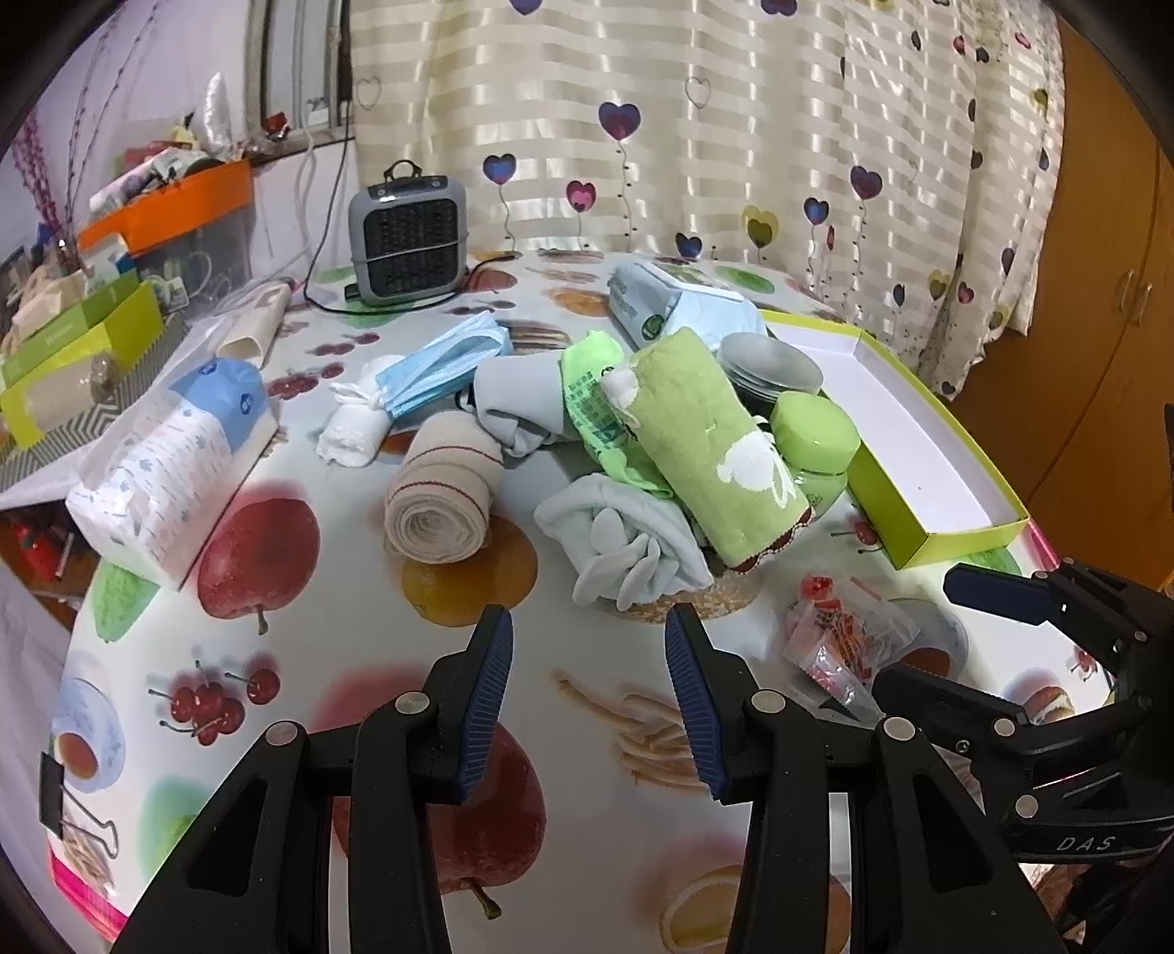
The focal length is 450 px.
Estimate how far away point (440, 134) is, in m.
0.444
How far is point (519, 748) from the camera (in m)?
0.151
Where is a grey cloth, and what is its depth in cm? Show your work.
Location: (515, 389)
Opposite edges: (513, 355), (532, 451)
Apparent size = sqrt((532 - 513)^2 + (451 - 355)^2) = 98 px
Real size ≈ 5.0 cm
Distance = focal length * real size / apparent size = 450 * 5.0 / 98 = 23.0 cm
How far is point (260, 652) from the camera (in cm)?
16.0
